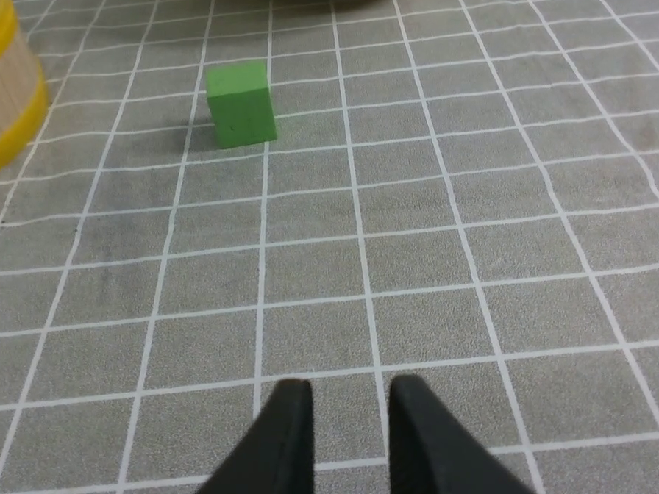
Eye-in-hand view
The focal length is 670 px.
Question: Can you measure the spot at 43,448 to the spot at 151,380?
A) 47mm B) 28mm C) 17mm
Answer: A

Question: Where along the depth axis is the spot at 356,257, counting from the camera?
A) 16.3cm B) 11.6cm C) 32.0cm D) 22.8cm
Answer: C

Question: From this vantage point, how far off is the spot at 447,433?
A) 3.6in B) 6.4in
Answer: A

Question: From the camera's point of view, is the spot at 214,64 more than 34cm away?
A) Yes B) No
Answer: A

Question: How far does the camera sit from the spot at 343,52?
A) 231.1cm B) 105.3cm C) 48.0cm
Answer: C

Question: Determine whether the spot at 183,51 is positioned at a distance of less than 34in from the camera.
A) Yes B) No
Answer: A

